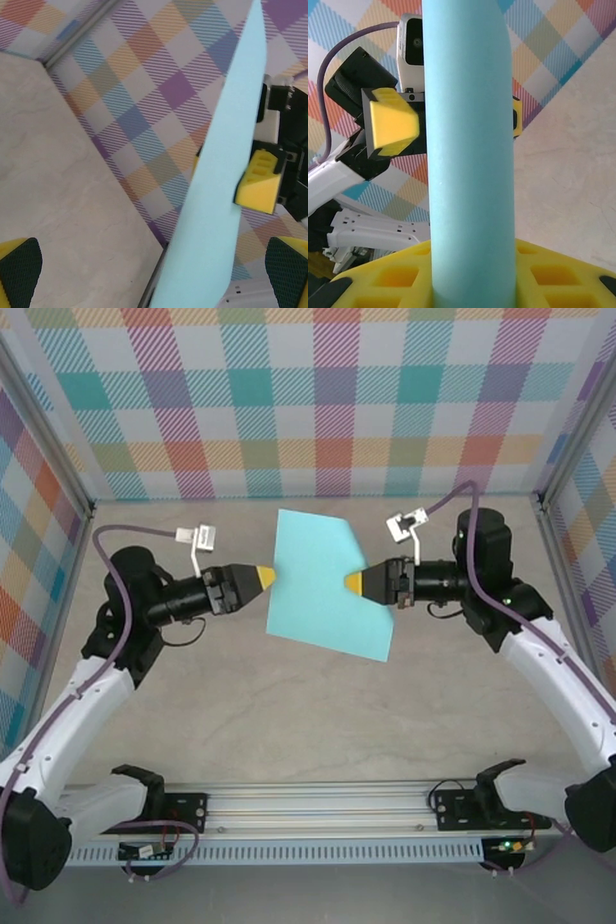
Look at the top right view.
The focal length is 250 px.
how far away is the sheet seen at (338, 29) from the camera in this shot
61.9 centimeters

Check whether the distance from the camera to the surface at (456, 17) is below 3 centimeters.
nope

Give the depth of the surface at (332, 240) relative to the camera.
45.1 centimeters

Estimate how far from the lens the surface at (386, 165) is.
35.3 centimeters

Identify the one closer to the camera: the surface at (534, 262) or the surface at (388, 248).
the surface at (534, 262)

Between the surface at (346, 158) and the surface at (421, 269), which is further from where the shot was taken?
the surface at (346, 158)

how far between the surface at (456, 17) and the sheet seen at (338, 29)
69.1 centimeters

